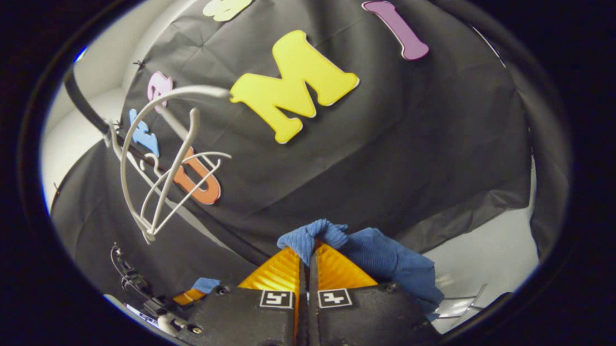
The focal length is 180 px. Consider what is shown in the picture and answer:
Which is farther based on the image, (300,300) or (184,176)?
(184,176)

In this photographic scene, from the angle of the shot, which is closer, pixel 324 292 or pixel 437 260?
pixel 324 292

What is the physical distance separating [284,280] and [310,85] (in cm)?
51.9

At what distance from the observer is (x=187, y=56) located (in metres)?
0.456

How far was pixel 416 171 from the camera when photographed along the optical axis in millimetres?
569

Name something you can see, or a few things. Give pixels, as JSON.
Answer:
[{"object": "white hangers", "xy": [160, 183]}]

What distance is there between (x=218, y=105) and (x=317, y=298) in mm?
670

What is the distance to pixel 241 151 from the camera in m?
0.615

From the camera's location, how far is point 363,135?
51.8 centimetres

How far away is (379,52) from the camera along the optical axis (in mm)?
367

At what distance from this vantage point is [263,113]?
0.528 m

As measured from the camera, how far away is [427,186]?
0.604m

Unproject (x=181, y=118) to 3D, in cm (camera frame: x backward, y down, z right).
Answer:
(-58.1, -25.8, -53.6)

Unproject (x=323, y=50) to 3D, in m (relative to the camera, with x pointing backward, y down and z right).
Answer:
(-0.396, -0.398, 0.046)

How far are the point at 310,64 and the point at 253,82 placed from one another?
192 mm

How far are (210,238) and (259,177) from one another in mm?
566

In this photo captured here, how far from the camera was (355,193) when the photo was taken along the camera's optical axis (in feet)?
2.073
